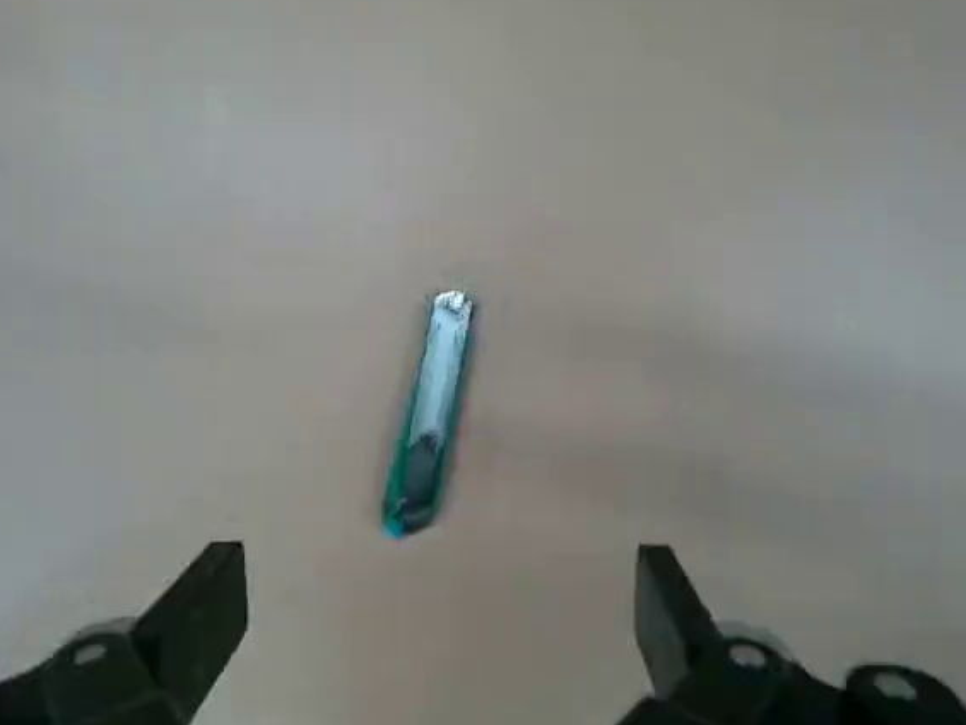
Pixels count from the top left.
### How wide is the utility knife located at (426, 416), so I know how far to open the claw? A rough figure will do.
Something like 4 centimetres.

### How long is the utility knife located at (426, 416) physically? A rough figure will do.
It's 17 centimetres long.

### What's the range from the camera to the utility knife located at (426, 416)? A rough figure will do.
It's about 44 centimetres away.

